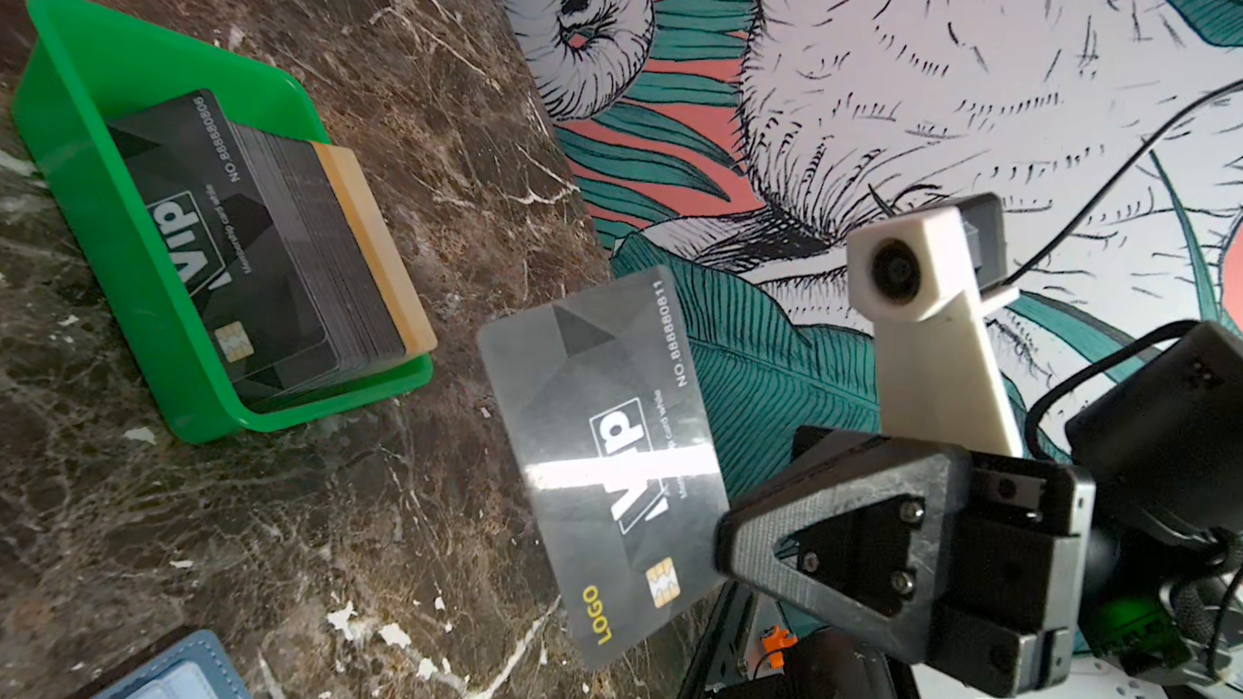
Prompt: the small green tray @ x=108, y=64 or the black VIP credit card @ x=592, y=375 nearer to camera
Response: black VIP credit card

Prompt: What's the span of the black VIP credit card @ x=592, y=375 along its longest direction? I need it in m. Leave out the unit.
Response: 0.084

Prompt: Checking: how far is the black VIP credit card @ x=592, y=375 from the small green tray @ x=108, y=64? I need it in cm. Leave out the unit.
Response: 19.2

